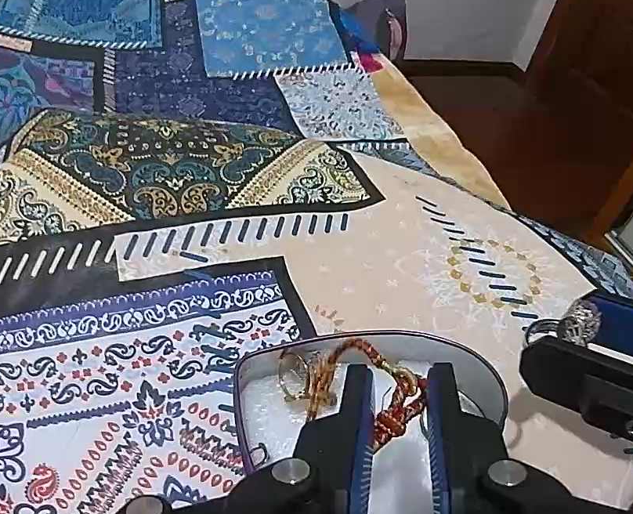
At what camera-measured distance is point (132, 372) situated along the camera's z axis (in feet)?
0.639

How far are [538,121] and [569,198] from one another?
19.84 inches

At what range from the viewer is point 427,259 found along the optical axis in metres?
0.251

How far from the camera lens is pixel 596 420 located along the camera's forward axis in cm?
9.8

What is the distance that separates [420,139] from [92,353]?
17.63 inches

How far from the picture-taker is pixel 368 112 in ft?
1.811

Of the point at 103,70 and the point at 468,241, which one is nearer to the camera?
the point at 468,241

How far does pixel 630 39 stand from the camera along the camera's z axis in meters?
1.391

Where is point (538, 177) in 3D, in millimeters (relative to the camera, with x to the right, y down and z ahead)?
(763, -282, 1533)

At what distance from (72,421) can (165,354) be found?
0.053 metres

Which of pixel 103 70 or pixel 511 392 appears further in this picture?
pixel 103 70

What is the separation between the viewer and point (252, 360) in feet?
0.571

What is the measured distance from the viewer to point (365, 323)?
22.3cm

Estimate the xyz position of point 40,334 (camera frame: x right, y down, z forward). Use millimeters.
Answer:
(-128, 34, 193)

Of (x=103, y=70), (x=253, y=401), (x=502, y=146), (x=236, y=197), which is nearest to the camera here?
(x=253, y=401)

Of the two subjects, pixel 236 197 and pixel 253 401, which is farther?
pixel 236 197

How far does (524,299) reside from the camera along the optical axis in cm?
23.3

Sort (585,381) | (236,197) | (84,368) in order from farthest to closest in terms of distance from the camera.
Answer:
1. (236,197)
2. (84,368)
3. (585,381)

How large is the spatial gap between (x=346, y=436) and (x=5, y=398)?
16.6 centimetres

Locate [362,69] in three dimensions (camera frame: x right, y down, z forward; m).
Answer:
(0.054, -0.245, 0.596)

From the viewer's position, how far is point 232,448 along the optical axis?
0.590 feet

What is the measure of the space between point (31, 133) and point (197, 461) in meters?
0.225
